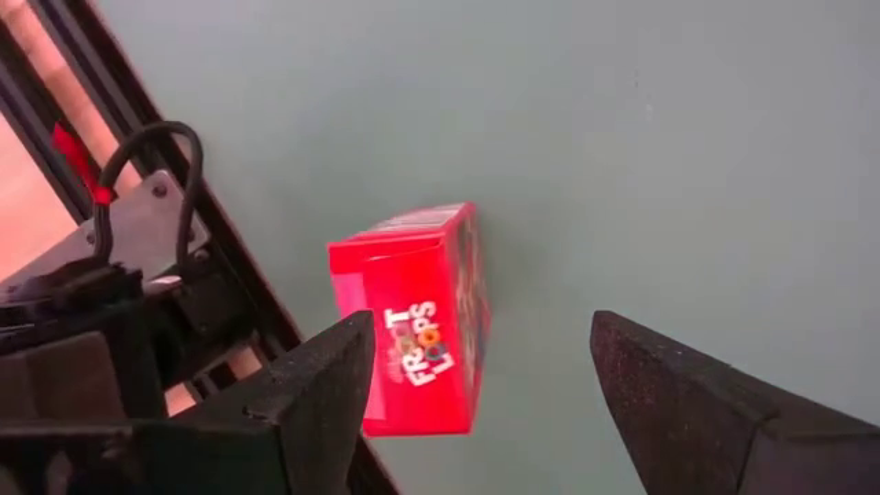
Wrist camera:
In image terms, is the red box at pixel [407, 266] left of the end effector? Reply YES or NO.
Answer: YES
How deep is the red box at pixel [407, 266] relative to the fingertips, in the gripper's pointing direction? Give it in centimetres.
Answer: 4.4 cm
